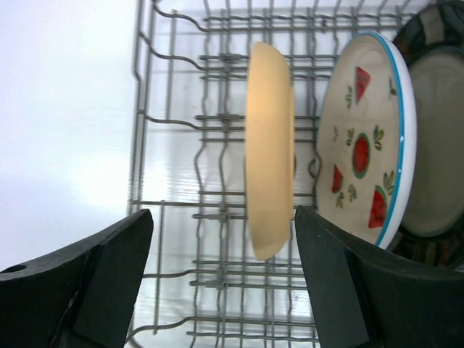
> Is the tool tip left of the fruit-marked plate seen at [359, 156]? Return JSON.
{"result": true}
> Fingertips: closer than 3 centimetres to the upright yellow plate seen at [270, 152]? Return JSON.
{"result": false}
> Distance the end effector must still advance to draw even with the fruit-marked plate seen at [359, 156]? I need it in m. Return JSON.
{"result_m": 0.10}
